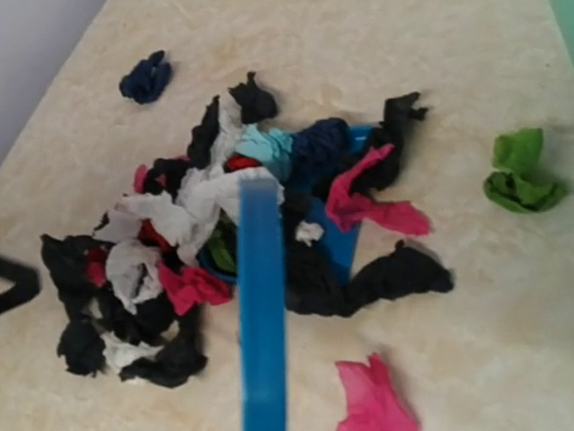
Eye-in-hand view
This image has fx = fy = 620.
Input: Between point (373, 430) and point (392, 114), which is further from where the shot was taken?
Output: point (392, 114)
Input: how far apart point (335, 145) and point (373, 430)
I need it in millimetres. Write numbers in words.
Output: one hundred eighty-nine millimetres
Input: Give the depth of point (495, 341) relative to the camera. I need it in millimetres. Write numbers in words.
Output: three hundred twenty-five millimetres
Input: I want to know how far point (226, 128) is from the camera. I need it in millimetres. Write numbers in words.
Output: four hundred seventy-three millimetres
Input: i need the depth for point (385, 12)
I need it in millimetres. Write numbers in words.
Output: four hundred ninety-five millimetres
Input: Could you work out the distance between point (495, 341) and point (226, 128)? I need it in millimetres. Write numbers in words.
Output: two hundred fifty-five millimetres
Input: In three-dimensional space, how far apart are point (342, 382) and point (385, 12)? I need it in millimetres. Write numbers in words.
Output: three hundred eight millimetres
